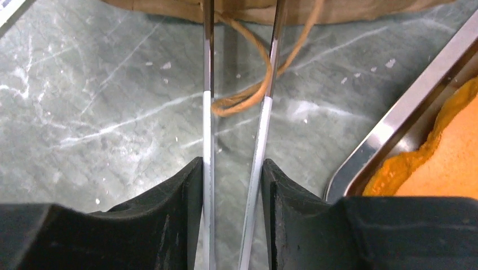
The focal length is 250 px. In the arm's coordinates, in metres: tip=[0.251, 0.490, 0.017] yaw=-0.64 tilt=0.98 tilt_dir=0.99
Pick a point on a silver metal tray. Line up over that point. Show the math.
Silver metal tray: at (397, 136)
Going straight down, the gripper lands at: (235, 164)
Offset right in the picture ~ 0.097 m
Offset up in the picture ~ 0.016 m
Picture right, in the arm's axes = (cos(yaw), sin(yaw)) = (cos(-0.64), sin(-0.64)) = (0.802, -0.597)
Picture up, in the arm's axes = (-sin(yaw), cos(yaw)) = (0.597, 0.802)
Move = offset right * picture right + offset up * picture up = 0.097 * (0.802, -0.597) + 0.016 * (0.597, 0.802) = (0.087, -0.045) m
Target = tip + move = (0.251, 0.490) + (0.087, -0.045) = (0.338, 0.445) m
Length of the move = sqrt(0.087**2 + (-0.045)**2) = 0.098 m
Already lined up (within 0.02 m)? 0.098 >= 0.02, so no
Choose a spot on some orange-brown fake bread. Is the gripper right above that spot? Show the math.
Orange-brown fake bread: at (433, 171)
Going straight down, the gripper lands at: (235, 164)
Offset right in the picture ~ 0.103 m
Offset up in the picture ~ -0.003 m
Picture right, in the arm's axes = (cos(yaw), sin(yaw)) = (cos(-0.64), sin(-0.64)) = (0.802, -0.597)
Picture up, in the arm's axes = (-sin(yaw), cos(yaw)) = (0.597, 0.802)
Move = offset right * picture right + offset up * picture up = 0.103 * (0.802, -0.597) + (-0.003) * (0.597, 0.802) = (0.081, -0.064) m
Target = tip + move = (0.251, 0.490) + (0.081, -0.064) = (0.332, 0.426) m
Length of the move = sqrt(0.081**2 + (-0.064)**2) = 0.103 m
Lined up (within 0.02 m)? 0.103 >= 0.02, so no
